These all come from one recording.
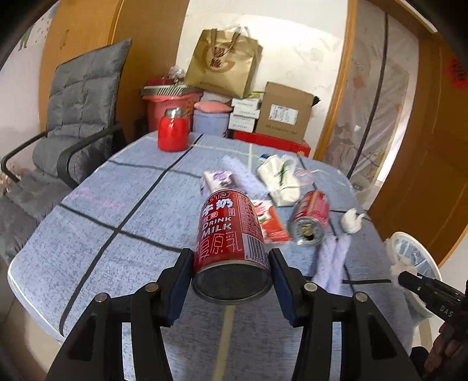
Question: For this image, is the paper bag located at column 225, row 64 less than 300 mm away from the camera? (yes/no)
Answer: no

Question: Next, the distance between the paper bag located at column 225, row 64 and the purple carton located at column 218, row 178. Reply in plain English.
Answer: Best guess: 653 mm.

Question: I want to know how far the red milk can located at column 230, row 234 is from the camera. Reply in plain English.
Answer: 105 mm.

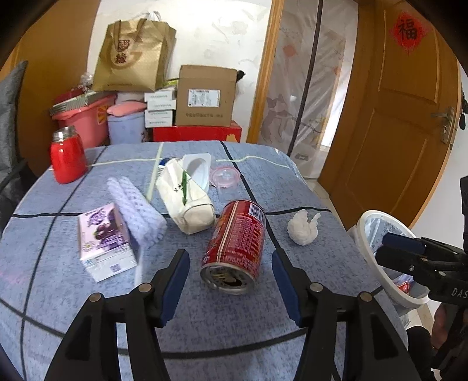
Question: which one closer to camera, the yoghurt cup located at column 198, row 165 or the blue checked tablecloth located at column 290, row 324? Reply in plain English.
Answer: That would be the blue checked tablecloth.

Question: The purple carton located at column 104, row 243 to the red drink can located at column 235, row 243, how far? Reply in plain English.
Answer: Roughly 117 mm.

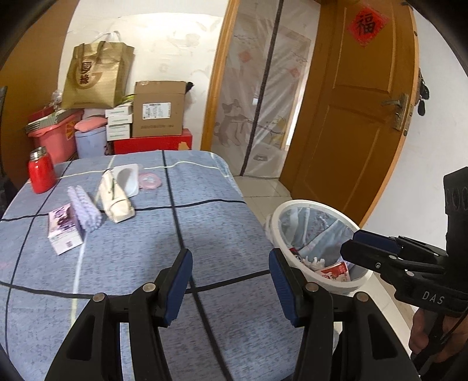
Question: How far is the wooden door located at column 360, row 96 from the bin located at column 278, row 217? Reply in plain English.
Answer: I get 908 mm.

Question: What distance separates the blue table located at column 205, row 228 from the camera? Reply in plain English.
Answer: I'd estimate 280 mm.

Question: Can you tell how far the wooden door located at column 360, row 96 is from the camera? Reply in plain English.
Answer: The camera is 652 mm from the wooden door located at column 360, row 96.

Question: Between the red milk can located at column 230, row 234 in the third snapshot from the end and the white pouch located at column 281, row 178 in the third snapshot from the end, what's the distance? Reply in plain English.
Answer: I get 217 mm.

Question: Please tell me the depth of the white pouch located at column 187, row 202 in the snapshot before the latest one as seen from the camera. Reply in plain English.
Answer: Estimated at 192 mm.

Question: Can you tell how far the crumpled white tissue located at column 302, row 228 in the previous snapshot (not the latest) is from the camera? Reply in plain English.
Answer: The depth is 202 mm.

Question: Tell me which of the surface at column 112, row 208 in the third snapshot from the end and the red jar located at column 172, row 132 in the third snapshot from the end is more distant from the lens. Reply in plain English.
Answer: The red jar located at column 172, row 132 in the third snapshot from the end, by depth.

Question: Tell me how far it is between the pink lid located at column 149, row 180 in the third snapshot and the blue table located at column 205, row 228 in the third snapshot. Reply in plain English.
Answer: approx 154 mm

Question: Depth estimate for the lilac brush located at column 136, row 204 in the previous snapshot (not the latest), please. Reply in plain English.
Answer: 181 mm from the camera.

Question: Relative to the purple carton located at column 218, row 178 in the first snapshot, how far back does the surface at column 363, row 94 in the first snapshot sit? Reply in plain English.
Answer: The surface at column 363, row 94 in the first snapshot sits 603 mm further back.

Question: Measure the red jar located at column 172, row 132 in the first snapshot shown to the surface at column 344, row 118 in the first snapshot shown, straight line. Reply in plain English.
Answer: Around 1249 mm.

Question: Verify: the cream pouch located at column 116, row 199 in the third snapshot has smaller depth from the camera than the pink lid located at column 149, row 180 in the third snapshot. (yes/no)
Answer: yes

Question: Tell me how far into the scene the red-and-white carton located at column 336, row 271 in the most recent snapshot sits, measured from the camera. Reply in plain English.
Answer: 308 mm or so.

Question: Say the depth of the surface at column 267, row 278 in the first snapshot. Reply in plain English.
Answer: The camera is 98 mm from the surface at column 267, row 278 in the first snapshot.

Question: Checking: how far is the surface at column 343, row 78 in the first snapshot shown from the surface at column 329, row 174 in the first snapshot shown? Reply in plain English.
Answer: They're about 738 mm apart.

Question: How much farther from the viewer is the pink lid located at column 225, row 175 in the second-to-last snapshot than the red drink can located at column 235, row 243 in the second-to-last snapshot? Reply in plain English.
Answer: I'd say 129 mm.

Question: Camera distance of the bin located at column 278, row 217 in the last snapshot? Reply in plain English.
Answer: Somewhere near 339 mm.

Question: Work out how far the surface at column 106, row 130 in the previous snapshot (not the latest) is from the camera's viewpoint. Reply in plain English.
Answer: 623 mm.

